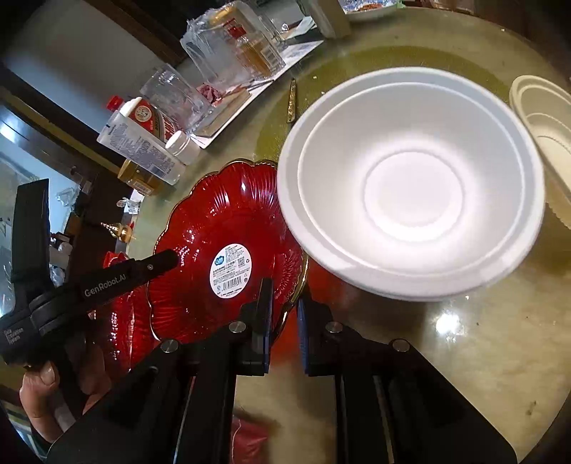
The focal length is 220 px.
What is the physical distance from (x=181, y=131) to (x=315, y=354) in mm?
338

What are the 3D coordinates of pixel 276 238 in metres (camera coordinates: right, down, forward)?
(-0.005, 0.004, 0.146)

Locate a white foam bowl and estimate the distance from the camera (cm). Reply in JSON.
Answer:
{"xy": [410, 186], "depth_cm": 12.8}

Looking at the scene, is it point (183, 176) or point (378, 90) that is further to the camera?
point (183, 176)

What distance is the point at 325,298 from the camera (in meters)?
0.16

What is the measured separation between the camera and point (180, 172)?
316mm

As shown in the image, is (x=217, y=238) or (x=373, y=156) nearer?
(x=373, y=156)

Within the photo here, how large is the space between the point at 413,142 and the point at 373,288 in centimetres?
11.8

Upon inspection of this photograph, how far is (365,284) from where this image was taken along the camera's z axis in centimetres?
7.6

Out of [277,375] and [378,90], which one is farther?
[277,375]

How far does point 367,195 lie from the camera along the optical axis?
5.52 inches

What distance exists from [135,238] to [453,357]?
0.55 meters

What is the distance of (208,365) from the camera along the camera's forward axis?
0.188 ft

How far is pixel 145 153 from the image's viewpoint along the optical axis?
26.4cm

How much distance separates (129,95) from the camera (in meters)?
1.05

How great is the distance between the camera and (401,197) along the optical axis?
0.13 meters

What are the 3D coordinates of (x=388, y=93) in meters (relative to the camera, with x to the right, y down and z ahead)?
(0.073, -0.096, 0.116)

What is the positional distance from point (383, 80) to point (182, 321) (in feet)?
0.77
